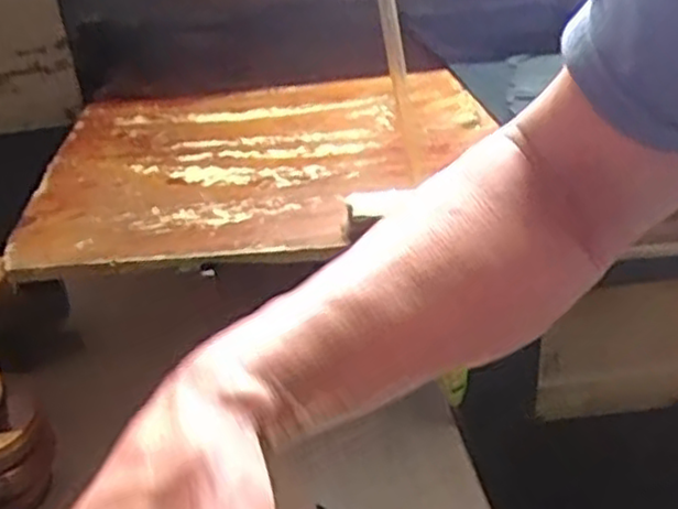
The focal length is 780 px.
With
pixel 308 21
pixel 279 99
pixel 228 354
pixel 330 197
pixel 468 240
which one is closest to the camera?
pixel 228 354

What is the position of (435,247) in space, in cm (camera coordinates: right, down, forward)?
(4.1, -0.3, 33.4)

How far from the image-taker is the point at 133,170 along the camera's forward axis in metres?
0.722

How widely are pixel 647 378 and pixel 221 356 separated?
1.060 meters

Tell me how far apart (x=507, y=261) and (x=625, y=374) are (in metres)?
0.929

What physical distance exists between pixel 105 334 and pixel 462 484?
1.349 feet

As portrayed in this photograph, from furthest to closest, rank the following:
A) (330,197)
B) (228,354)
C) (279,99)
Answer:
(279,99), (330,197), (228,354)

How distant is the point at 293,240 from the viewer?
0.607m

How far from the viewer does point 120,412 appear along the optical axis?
35.31 inches

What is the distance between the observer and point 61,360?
2.661 ft

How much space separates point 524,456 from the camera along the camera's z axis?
3.867 feet

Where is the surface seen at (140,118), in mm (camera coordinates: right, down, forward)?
(-206, -141, 814)

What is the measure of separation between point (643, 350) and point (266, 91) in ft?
2.320

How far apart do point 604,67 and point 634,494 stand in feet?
3.439

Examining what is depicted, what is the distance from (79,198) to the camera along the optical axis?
0.676 metres

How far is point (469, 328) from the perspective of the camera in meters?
0.342

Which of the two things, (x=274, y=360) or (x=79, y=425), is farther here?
(x=79, y=425)

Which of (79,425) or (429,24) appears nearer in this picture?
(79,425)

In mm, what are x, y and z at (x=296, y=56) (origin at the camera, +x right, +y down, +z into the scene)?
(-63, -296, 1170)

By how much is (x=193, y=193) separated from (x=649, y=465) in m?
0.891

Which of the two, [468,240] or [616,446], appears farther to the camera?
[616,446]

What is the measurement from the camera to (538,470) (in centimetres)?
118.2

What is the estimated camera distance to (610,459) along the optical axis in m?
1.202
